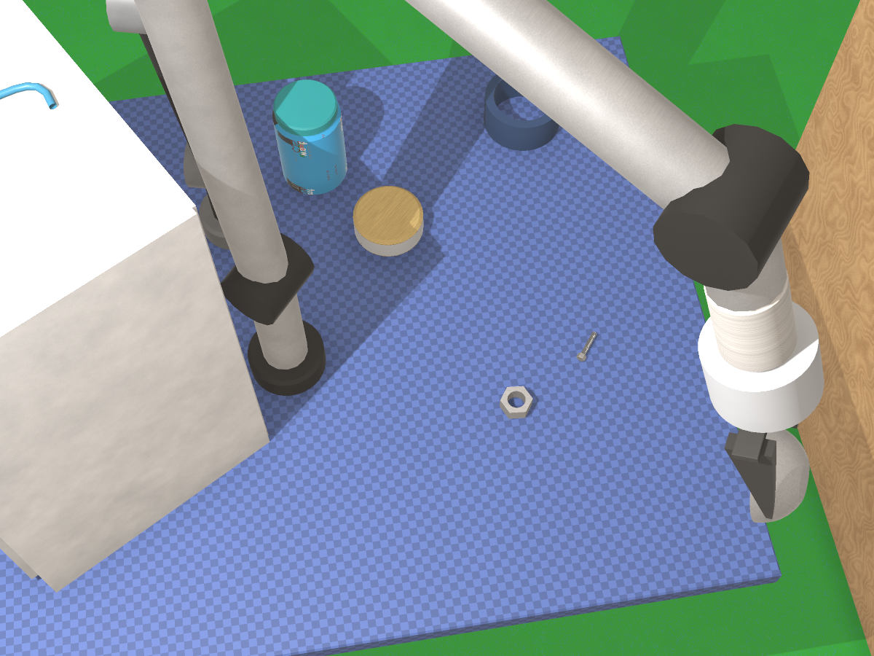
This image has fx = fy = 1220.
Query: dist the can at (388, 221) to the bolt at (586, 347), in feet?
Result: Approx. 0.9 feet
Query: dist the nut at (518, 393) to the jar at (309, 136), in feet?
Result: Approx. 1.3 feet
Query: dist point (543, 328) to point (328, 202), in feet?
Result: Approx. 1.0 feet
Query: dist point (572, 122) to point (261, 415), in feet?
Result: Approx. 2.3 feet
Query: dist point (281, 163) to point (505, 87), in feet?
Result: Approx. 1.0 feet
